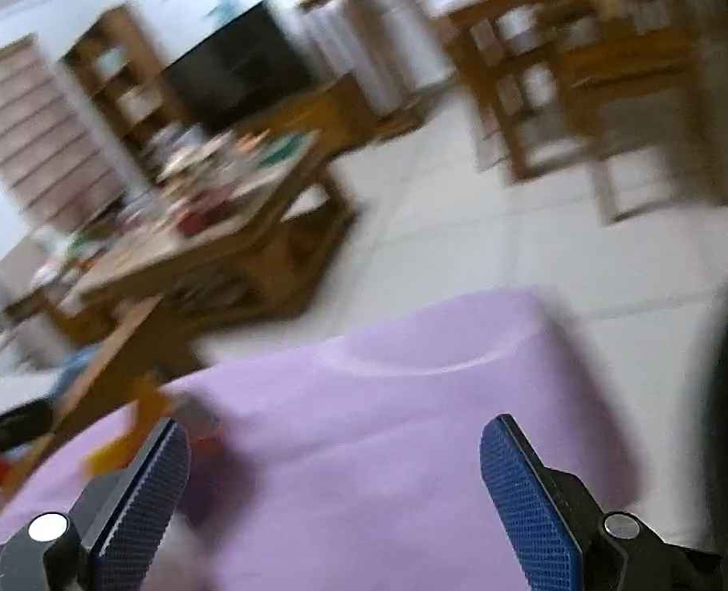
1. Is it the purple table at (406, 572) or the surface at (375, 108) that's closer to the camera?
The purple table at (406, 572) is nearer.
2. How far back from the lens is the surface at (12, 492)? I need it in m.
0.736 m, roughly.
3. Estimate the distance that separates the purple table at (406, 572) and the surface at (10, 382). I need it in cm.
About 257.0 cm.
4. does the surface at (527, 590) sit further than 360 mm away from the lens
no
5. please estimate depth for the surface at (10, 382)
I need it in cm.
It's roughly 201.4 cm from the lens.
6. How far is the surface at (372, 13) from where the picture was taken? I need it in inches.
Somewhere near 118.5 in.
